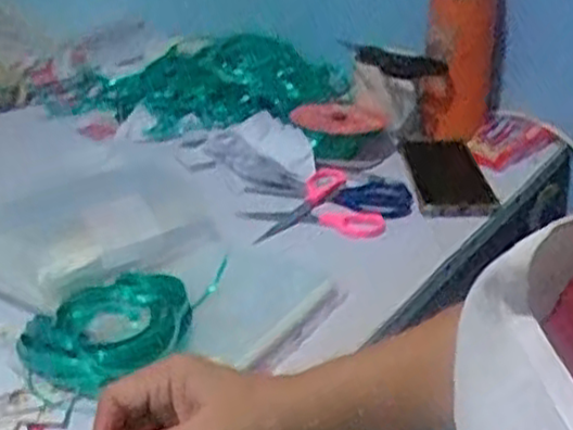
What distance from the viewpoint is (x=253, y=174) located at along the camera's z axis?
0.836 meters

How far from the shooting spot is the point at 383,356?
0.494 meters

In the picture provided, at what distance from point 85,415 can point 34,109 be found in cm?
58.5

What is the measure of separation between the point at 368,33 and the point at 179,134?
30.3 centimetres

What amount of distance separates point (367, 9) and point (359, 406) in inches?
25.61

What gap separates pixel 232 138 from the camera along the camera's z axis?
0.882 metres

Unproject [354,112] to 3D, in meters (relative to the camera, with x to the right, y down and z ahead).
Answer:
(0.078, -0.118, 0.906)

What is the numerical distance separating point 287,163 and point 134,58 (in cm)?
40.6

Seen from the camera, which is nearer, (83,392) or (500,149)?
(83,392)

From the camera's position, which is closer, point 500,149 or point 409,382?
point 409,382

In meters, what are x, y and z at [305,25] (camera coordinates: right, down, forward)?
(0.024, -0.236, 0.981)

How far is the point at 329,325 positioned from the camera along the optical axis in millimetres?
624

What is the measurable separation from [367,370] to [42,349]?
0.236 metres

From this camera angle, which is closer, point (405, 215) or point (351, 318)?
point (351, 318)

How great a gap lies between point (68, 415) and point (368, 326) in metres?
0.238

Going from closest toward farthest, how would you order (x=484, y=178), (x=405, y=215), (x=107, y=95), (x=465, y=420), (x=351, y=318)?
(x=465, y=420), (x=351, y=318), (x=405, y=215), (x=484, y=178), (x=107, y=95)

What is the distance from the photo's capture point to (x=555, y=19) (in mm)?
908

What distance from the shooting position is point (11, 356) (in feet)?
1.860

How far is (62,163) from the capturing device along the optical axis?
0.892 metres

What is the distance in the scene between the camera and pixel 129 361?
1.845ft

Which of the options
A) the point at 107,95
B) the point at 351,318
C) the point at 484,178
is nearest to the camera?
the point at 351,318

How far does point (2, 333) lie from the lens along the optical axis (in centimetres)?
60.4

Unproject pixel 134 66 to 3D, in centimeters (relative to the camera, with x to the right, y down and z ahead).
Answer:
(-21.9, -21.3, 114.3)
